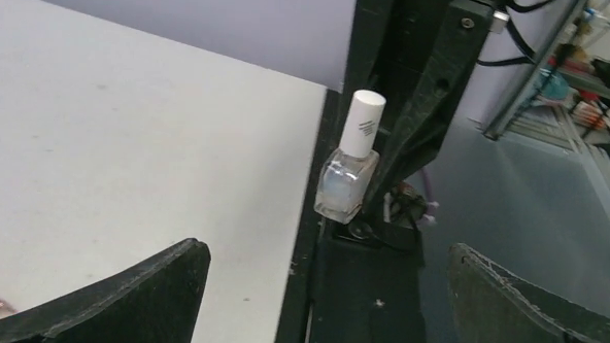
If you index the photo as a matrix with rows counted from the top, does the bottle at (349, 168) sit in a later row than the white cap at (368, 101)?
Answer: yes
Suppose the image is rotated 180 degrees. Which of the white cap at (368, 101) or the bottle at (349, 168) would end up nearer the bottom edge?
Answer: the white cap
